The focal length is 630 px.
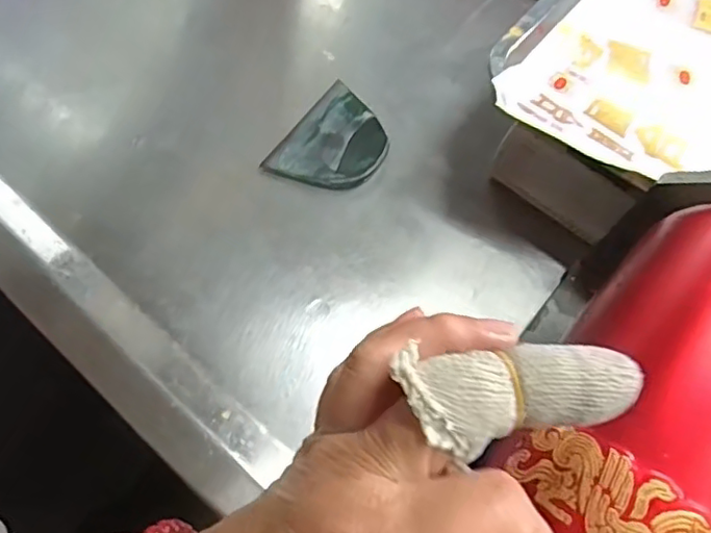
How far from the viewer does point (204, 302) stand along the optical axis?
0.34m

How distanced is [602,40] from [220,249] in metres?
0.27

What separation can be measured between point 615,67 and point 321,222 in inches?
7.98

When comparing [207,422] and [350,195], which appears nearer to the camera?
[207,422]

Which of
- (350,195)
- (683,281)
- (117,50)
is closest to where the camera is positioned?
(683,281)

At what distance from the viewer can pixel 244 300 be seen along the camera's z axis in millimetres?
348

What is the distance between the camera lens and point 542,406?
0.565ft

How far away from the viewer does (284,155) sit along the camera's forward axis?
390 mm

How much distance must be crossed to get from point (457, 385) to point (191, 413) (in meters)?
0.18

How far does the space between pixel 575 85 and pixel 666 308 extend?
189 millimetres

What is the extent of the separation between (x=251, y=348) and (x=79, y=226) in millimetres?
467

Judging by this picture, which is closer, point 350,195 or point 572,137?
point 572,137

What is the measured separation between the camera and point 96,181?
70.1 cm

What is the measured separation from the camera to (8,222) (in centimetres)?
33.5

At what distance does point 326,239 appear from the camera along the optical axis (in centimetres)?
37.1

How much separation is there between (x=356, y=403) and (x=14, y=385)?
38.26 inches

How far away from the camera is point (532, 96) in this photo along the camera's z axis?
1.150 ft

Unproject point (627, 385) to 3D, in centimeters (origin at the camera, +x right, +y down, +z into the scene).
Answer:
(7.3, 3.2, 17.6)

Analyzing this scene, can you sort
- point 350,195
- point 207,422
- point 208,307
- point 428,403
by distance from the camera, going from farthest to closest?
point 350,195 → point 208,307 → point 207,422 → point 428,403

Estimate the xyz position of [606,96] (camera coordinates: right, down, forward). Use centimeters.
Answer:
(14.7, -10.0, 38.3)

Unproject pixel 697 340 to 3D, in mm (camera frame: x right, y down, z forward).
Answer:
(121, 26, 233)

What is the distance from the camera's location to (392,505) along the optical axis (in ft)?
0.53

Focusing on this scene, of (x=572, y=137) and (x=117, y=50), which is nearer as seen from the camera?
(x=572, y=137)
